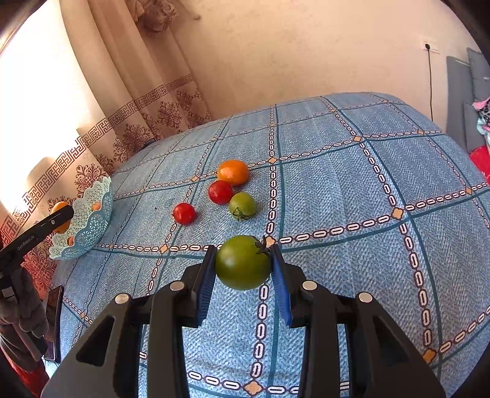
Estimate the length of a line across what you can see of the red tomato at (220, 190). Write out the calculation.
True size ≈ 2.8 cm
Edges: (213, 202), (226, 182)
Apparent size = √((226 − 213)² + (202 − 182)²) = 24 px
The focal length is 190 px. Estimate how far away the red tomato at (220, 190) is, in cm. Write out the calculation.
Depth = focal length × true size ÷ apparent size = 190 × 2.8 ÷ 24 = 22.2 cm
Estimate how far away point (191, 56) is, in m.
0.826
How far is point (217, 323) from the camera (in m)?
0.130
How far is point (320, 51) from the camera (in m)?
0.689
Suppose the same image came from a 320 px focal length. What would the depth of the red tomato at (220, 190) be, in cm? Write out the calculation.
Depth = focal length × true size ÷ apparent size = 320 × 2.8 ÷ 24 = 37.3 cm
